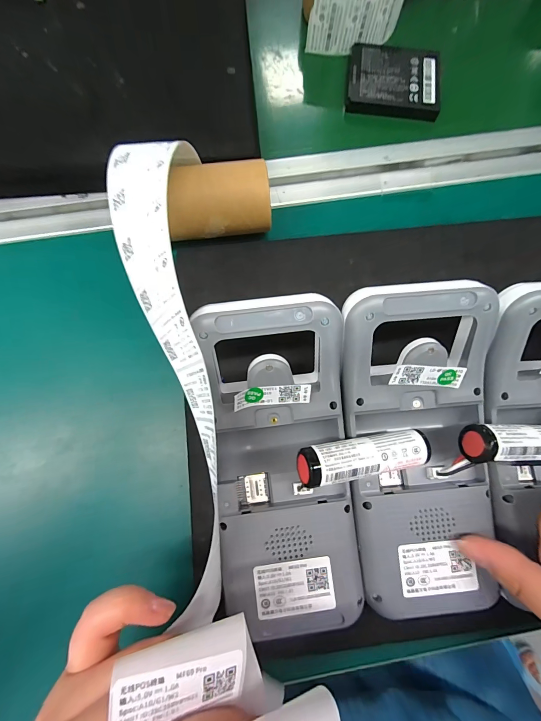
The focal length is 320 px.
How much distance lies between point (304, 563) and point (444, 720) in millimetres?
117

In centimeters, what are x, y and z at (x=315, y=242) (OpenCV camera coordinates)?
(3.2, -8.2, 22.0)

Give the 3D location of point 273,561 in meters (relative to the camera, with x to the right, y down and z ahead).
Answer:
(0.002, 0.101, 0.160)

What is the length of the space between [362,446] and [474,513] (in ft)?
0.251

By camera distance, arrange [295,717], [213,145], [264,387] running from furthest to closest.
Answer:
[213,145] > [264,387] > [295,717]

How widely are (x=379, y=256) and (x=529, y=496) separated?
0.536 ft

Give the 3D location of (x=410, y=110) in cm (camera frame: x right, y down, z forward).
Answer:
(11.2, -20.1, 25.4)

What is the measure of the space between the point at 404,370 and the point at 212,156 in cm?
17.9

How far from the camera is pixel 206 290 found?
20.8 centimetres

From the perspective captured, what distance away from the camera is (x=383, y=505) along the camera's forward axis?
16.4 centimetres

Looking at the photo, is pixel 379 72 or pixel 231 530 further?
pixel 379 72

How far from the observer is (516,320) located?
0.156 metres

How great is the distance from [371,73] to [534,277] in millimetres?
206

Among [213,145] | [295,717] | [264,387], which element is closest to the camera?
[295,717]

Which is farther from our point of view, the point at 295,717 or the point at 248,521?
the point at 248,521

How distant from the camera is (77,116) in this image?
0.215 meters

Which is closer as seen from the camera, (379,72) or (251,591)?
(251,591)

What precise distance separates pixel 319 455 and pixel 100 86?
0.280m

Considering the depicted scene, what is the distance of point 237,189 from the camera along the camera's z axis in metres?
0.192

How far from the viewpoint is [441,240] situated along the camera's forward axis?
218 mm

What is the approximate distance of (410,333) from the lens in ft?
0.878

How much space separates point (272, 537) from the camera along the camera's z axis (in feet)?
0.531

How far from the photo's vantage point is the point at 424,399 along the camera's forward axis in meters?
0.170
